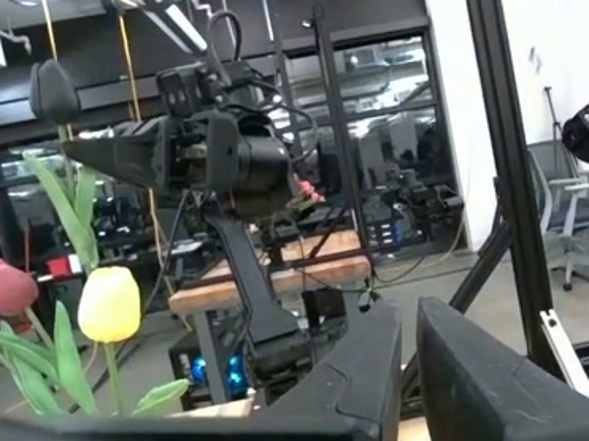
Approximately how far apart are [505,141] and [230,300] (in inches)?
58.14

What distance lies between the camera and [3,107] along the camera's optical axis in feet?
15.080

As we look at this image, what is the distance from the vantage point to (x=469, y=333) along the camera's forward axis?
84 mm

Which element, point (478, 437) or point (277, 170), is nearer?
point (478, 437)

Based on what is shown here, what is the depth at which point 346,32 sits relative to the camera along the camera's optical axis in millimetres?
4708

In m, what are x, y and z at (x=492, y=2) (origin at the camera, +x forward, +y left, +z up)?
(0.616, -0.247, 0.273)

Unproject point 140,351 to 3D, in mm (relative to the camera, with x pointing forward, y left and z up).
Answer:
(4132, 1168, -1014)

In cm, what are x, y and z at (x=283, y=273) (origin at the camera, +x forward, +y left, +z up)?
(193.6, 3.4, -19.9)

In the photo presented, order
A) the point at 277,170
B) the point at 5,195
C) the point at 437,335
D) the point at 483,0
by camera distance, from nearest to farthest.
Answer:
the point at 437,335
the point at 277,170
the point at 483,0
the point at 5,195

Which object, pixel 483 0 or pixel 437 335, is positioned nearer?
pixel 437 335

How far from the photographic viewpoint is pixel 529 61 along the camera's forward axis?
4.034 m

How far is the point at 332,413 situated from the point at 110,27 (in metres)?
4.768

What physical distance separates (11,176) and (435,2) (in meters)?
3.916

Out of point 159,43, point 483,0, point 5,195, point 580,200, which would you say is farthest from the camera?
point 5,195

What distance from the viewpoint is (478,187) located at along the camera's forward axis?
4.407 meters

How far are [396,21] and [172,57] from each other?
1.986 metres

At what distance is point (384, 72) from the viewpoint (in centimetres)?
473.7

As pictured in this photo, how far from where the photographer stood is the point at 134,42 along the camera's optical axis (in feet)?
13.993

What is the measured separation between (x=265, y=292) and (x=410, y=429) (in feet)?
0.874

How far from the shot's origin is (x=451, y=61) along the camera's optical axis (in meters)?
4.384

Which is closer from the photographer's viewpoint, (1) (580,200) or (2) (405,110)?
(1) (580,200)

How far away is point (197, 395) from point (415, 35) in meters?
3.690

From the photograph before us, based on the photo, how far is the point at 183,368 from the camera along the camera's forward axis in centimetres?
259.3
